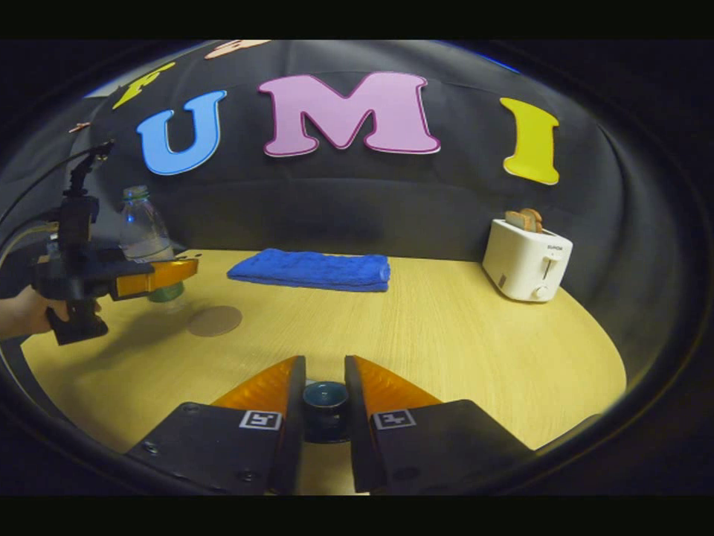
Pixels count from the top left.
Which one is more in the foreground, the small dark teacup lid located at (324,394) or the spot at (335,256)? The small dark teacup lid located at (324,394) is in front.
Which is the more distant of the folded blue towel located at (312,269) and the round brown coaster located at (214,321)? Probably the folded blue towel.
distance from camera to the wooden table located at (456,334)? Around 31.0 cm.
Looking at this photo, what's the depth of the spot at (460,272)? Looks like 53.5 cm.
Depth reading at the spot at (431,389)? Looks like 21.2 cm.
